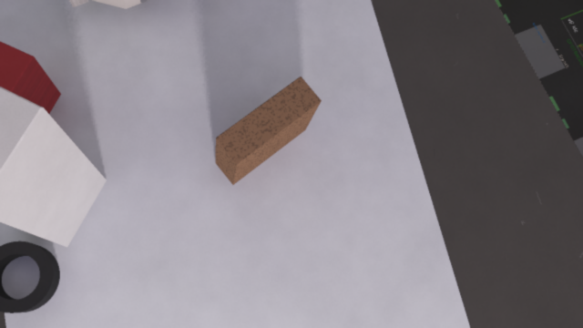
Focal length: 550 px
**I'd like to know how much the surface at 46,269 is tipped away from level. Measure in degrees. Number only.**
1

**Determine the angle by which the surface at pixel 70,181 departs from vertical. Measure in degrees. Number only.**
0

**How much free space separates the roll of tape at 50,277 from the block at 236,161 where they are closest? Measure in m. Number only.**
0.140

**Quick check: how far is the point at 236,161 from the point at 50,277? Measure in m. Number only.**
0.158

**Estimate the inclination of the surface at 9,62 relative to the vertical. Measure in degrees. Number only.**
90

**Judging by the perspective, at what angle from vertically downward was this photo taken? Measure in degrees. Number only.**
16

